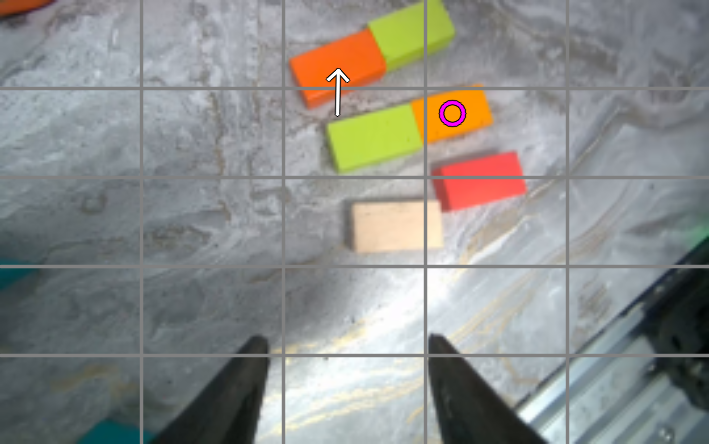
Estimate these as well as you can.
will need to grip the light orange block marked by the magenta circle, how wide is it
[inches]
1.2 inches.

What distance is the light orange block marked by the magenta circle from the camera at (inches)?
6.8 inches.

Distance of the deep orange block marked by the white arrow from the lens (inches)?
6.5 inches.

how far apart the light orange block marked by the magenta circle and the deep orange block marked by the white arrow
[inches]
3.3 inches.

